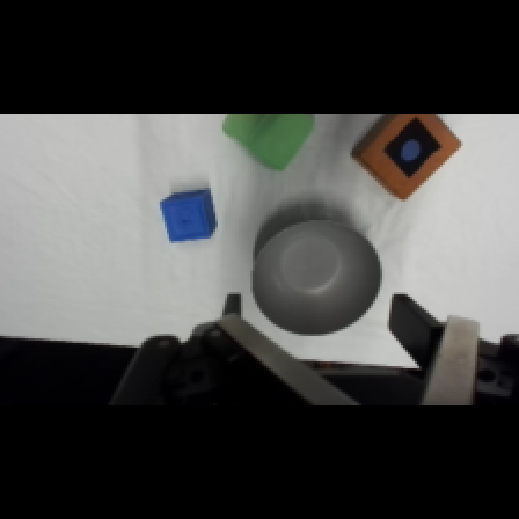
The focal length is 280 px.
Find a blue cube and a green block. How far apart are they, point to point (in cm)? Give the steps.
Blue cube: at (188, 216), depth ~ 36.6 cm
Green block: at (269, 137), depth ~ 33.6 cm
Offset in the image plane ~ 13.8 cm
Depth offset = 36.6 - 33.6 = 3.0 cm
Straight-line distance = sqrt(offset in the image plane**2 + depth offset**2) = sqrt(13.8**2 + 3.0**2) = 14.1 cm
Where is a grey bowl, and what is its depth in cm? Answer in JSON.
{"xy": [316, 276], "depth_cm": 44.5}
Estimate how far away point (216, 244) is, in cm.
43.0
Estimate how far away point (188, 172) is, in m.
0.391
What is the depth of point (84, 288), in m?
0.462
